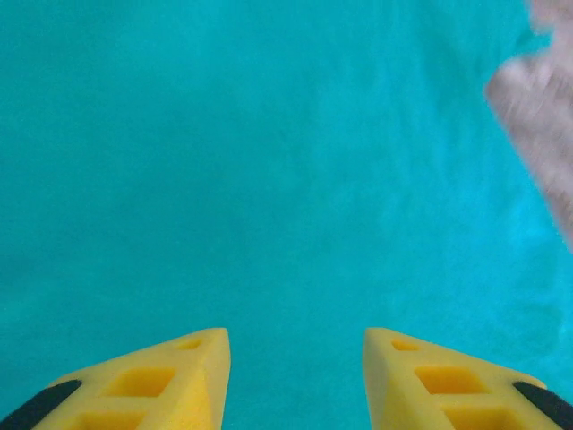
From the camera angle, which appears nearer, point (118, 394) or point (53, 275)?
point (118, 394)

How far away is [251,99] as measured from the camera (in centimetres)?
19.0

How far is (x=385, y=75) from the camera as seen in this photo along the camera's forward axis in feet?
0.726

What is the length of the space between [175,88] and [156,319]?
0.113m

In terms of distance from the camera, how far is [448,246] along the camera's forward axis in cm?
21.6

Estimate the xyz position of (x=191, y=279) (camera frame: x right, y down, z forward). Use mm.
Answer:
(-47, 30, 166)

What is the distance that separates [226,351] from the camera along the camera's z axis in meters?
0.091

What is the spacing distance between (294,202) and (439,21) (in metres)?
0.173

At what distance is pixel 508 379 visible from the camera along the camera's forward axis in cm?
6.4

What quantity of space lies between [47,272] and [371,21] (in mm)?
229

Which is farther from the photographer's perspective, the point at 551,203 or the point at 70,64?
the point at 551,203

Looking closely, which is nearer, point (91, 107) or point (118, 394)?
point (118, 394)

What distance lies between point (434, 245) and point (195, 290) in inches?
5.58

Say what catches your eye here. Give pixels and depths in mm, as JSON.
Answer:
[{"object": "teal tee", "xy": [269, 160], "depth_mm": 188}]

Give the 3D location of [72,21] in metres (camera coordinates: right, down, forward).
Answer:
(-0.104, -0.093, 0.166)

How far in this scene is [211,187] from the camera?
17.6 cm

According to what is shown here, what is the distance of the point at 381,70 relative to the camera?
0.221 metres

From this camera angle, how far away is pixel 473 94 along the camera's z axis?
0.244m
